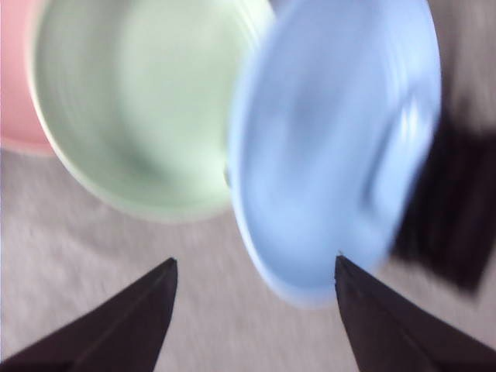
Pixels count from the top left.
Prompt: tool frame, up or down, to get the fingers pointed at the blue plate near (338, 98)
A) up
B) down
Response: A) up

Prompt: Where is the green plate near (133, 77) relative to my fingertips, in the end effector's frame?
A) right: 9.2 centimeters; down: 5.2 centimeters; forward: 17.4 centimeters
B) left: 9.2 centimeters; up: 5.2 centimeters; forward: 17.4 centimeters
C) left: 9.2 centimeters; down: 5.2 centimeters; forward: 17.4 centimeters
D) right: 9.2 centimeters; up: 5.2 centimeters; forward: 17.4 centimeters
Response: B) left: 9.2 centimeters; up: 5.2 centimeters; forward: 17.4 centimeters

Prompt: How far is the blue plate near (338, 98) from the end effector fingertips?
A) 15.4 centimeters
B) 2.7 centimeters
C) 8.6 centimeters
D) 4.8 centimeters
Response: A) 15.4 centimeters

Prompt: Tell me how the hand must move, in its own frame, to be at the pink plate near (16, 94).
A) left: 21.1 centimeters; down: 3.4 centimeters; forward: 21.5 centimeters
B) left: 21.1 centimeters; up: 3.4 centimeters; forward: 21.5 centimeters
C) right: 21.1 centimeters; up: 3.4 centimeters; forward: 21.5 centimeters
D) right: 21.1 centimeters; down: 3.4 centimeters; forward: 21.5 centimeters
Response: B) left: 21.1 centimeters; up: 3.4 centimeters; forward: 21.5 centimeters

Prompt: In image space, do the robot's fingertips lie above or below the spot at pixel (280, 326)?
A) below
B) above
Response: B) above

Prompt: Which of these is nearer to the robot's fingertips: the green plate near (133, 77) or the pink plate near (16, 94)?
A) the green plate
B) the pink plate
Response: A) the green plate

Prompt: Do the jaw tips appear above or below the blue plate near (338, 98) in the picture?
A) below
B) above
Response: A) below

